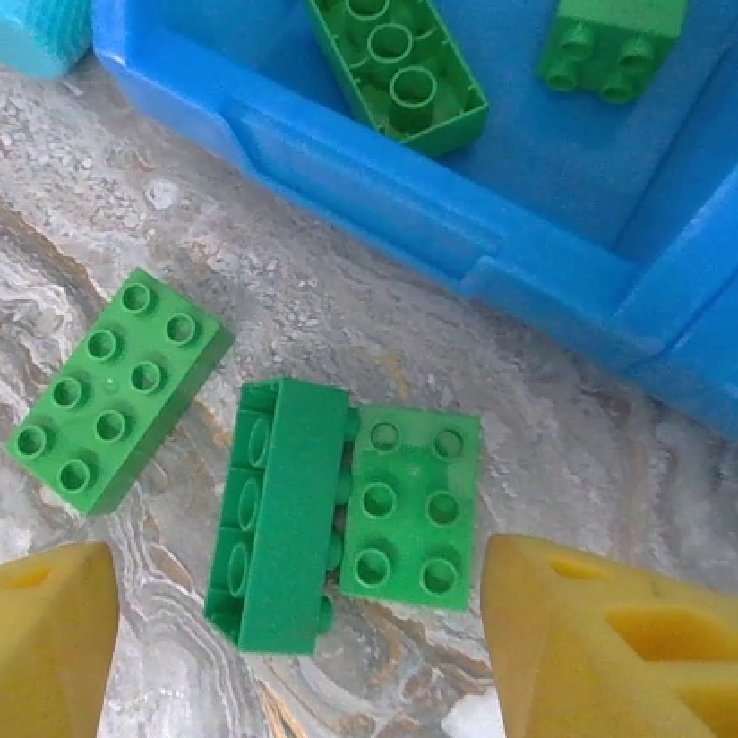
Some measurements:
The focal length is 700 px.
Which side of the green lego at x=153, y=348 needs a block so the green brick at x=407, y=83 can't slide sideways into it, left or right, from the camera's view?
right
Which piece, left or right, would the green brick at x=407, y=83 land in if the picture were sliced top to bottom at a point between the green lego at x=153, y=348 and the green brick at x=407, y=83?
right
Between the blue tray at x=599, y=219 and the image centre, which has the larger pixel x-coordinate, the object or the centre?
the object
